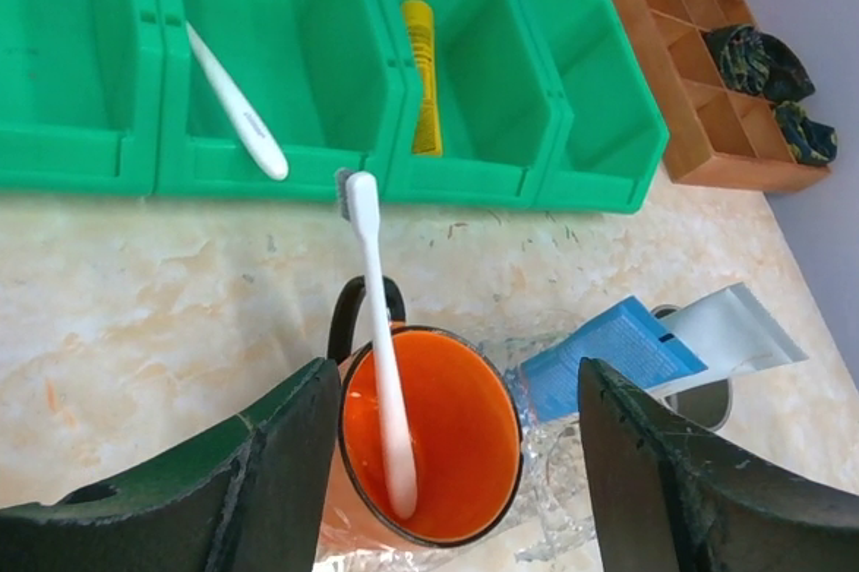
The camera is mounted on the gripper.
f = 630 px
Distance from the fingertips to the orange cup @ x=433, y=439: seven inches.
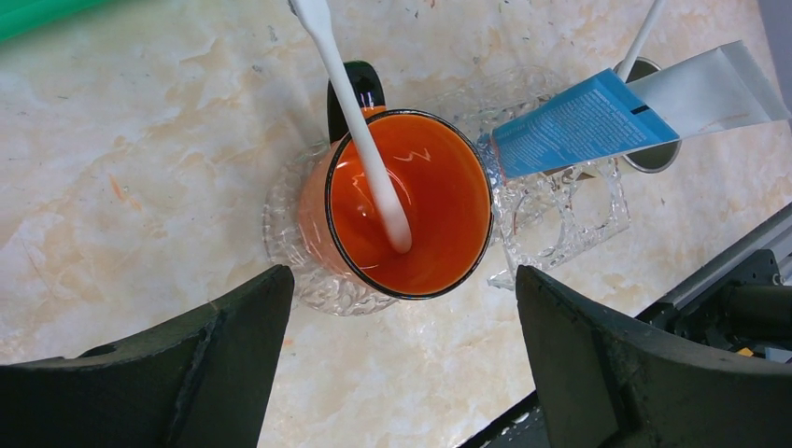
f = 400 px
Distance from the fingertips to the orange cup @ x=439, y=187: four inches.
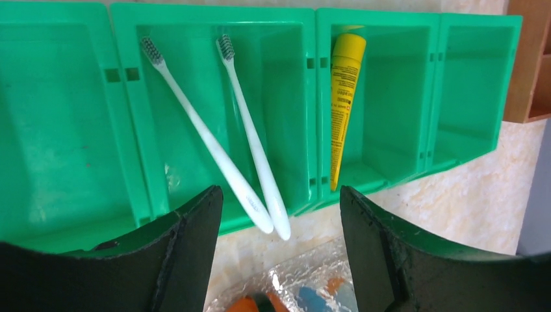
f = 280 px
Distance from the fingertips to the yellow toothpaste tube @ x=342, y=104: six inches.
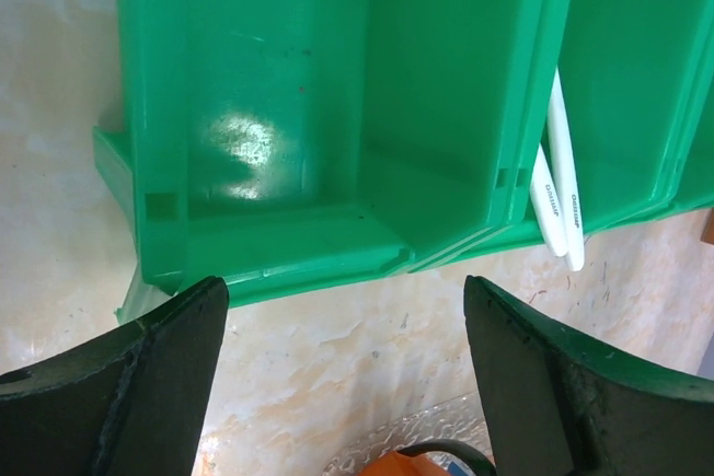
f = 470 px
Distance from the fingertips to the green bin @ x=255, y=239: two inches.
